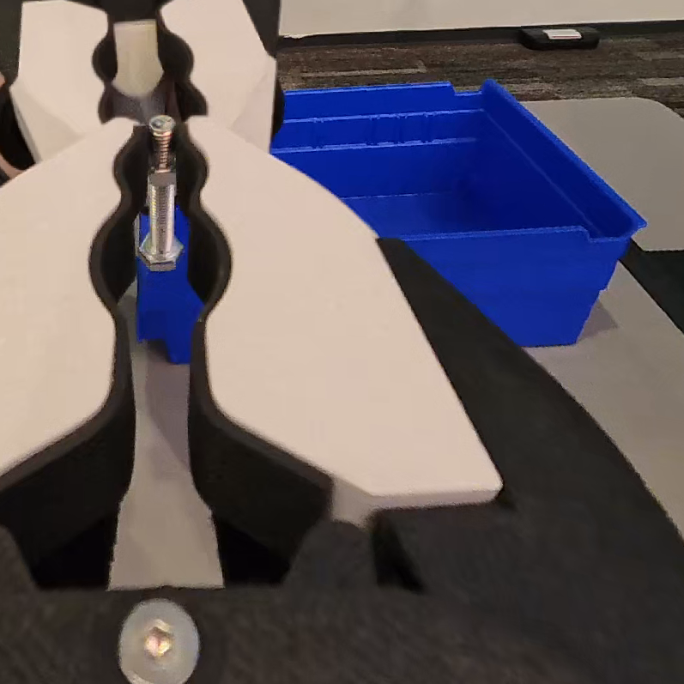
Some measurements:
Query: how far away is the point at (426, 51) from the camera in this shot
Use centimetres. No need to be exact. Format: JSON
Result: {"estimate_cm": 286}
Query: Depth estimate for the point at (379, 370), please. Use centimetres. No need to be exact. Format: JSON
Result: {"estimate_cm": 8}
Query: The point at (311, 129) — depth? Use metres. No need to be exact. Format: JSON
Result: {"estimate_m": 0.57}
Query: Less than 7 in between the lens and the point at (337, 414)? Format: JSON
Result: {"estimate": true}
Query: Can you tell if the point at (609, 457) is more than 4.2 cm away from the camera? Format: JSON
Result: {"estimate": true}
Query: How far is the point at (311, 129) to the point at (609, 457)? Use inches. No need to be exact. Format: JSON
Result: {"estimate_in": 21}
